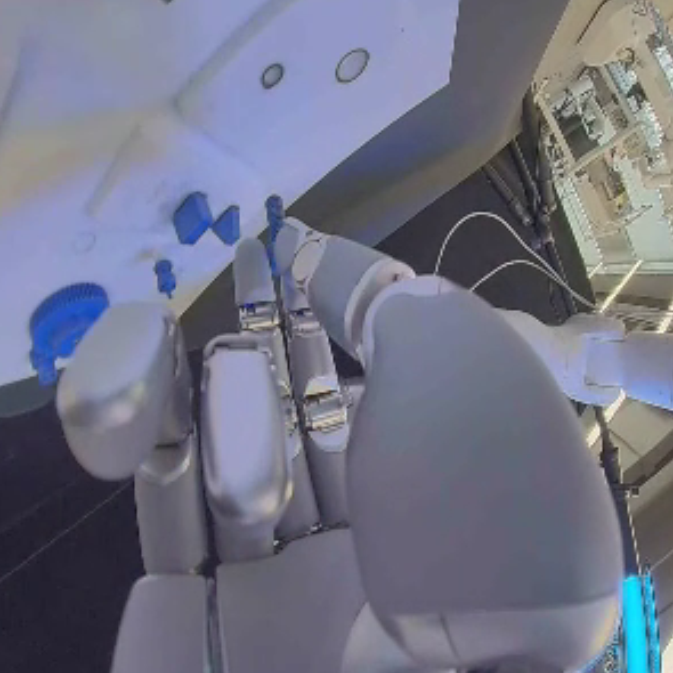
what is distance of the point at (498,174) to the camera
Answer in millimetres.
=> 604
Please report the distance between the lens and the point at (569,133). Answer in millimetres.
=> 2404
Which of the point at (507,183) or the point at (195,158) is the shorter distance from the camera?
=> point at (195,158)
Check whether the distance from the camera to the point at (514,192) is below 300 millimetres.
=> No.
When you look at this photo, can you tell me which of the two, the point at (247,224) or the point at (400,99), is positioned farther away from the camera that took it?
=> point at (247,224)
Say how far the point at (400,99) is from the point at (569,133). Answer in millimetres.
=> 3614
